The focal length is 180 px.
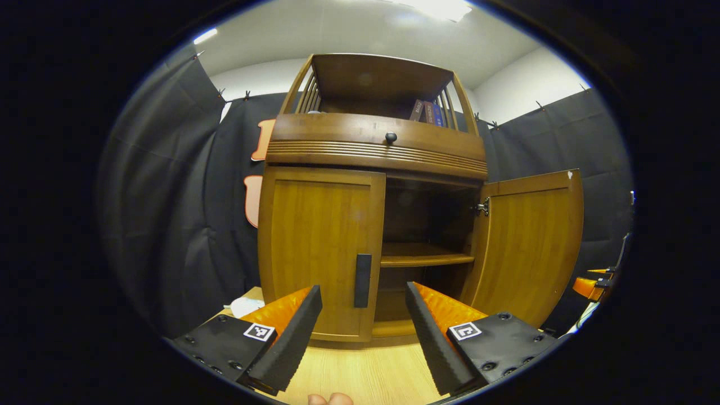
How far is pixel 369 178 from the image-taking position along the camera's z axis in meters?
0.380

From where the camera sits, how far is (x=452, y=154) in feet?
1.270

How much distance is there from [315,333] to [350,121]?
2.062 feet

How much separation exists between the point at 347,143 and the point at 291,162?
5.25 inches

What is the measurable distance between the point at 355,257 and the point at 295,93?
22.50 inches

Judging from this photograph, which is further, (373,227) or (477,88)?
(477,88)

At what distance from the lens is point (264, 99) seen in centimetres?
92.1

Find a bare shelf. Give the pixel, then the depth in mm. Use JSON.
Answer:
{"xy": [424, 259], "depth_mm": 405}

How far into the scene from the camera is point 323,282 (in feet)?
1.208

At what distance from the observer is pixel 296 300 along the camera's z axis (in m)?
0.113

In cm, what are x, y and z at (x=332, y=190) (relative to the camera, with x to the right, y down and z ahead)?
(-5.8, -3.5, 37.6)

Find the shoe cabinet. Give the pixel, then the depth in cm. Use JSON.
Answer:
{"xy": [370, 197], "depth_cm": 38.1}

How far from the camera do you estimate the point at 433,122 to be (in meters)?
0.592

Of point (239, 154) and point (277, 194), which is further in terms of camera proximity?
point (239, 154)

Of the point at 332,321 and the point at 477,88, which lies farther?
the point at 477,88

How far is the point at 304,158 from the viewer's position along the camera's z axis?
0.367 meters

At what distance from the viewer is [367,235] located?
38.0cm

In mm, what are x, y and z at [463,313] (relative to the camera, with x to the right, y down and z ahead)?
(67, 79, 82)

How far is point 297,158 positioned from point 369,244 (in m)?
0.264
